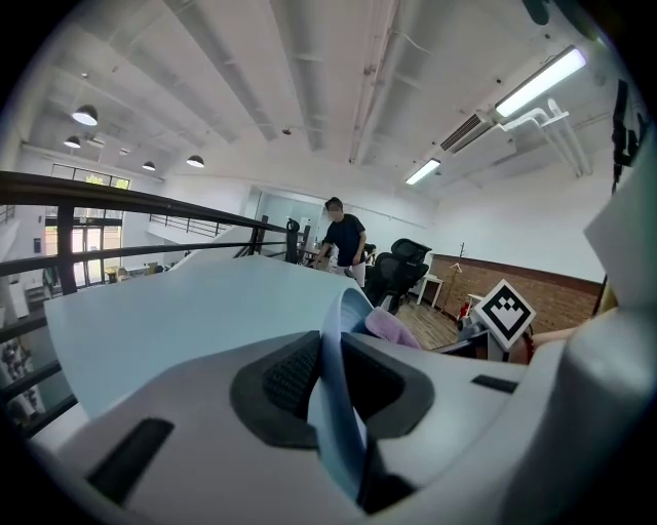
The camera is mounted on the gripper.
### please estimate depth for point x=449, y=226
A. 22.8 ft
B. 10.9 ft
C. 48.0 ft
B

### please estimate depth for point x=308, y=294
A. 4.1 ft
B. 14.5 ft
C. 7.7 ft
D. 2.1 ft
D

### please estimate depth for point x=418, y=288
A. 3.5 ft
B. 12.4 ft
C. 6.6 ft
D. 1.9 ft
B

